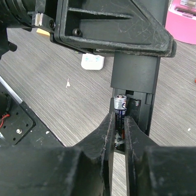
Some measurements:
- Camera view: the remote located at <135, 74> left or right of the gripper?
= right
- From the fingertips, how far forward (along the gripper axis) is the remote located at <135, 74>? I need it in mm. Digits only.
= 22
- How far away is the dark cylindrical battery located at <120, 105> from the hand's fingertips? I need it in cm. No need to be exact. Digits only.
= 2
